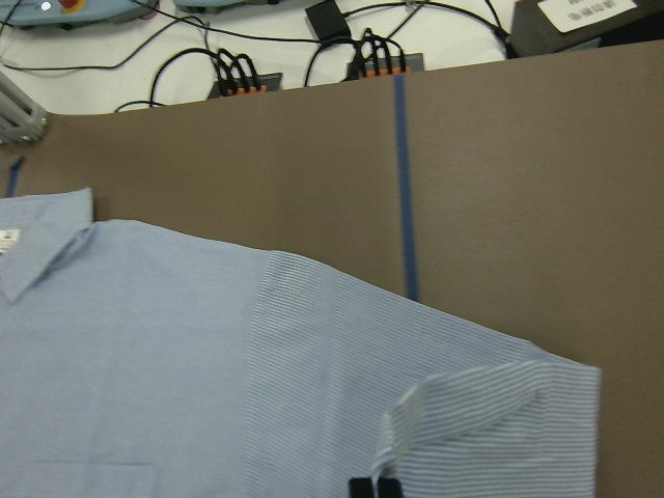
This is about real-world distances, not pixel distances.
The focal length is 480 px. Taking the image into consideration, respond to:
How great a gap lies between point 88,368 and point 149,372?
0.182 ft

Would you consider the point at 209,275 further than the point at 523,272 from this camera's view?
Yes

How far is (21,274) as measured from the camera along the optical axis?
433 millimetres

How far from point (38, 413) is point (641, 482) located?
431 mm

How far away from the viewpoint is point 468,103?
0.42 metres

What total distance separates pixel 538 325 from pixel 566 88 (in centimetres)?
21.2

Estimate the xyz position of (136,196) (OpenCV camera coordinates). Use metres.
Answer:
(-0.186, -0.048, 0.452)

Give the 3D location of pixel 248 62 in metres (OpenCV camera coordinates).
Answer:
(-0.103, -0.224, 0.581)

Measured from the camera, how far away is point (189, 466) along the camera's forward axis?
0.34 m

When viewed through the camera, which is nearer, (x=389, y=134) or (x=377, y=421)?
(x=377, y=421)

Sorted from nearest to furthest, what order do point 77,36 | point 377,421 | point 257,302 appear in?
point 377,421, point 257,302, point 77,36

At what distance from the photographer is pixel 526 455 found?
281 mm

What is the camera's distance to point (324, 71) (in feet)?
2.02

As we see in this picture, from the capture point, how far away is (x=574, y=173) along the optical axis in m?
0.38

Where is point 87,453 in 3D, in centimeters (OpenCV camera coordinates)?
(-18.4, 15.5, 35.8)

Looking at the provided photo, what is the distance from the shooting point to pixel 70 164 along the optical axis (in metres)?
0.48

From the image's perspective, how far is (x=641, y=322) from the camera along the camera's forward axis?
326 millimetres

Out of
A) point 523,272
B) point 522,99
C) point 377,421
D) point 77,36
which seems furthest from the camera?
point 77,36

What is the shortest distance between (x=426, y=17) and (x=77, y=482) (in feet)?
2.04

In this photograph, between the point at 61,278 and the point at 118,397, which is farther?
the point at 61,278

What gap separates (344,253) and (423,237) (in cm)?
6.4

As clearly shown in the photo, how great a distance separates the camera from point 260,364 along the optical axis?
36.3cm

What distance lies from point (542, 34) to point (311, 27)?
300mm
